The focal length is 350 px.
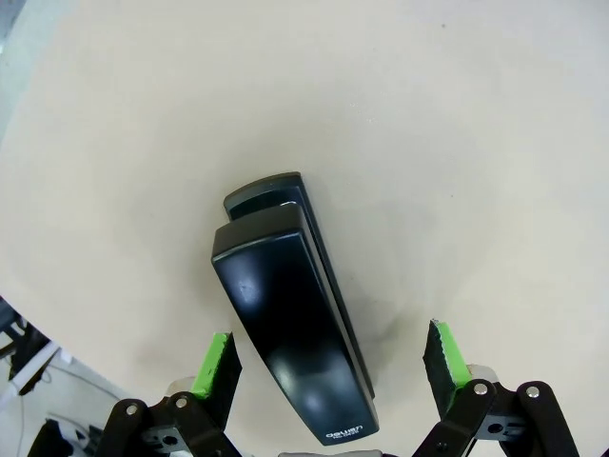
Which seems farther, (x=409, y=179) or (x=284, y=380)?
(x=409, y=179)

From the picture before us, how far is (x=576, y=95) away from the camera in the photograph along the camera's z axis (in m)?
0.13

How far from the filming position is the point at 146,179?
0.14 metres

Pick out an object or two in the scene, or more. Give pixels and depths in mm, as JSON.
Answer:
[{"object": "black stapler", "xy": [286, 305], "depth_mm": 99}]

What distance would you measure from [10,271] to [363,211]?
7.86 inches

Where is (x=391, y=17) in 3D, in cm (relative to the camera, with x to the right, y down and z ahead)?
(3.6, -8.9, 12.1)

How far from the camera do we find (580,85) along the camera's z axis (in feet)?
0.41

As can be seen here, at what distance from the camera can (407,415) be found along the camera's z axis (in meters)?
0.18

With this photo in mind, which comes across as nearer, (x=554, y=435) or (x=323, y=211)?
(x=554, y=435)

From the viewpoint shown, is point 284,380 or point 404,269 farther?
point 404,269

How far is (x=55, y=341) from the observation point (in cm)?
16.2

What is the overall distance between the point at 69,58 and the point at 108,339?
0.14m

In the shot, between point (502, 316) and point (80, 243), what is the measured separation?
0.22 meters

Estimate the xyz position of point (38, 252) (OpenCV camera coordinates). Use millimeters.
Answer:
(-143, 10, 146)

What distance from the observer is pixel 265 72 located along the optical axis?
12.7 cm

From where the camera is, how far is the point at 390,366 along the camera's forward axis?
0.545 ft

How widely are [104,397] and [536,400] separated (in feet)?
5.62

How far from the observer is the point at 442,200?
0.467 feet
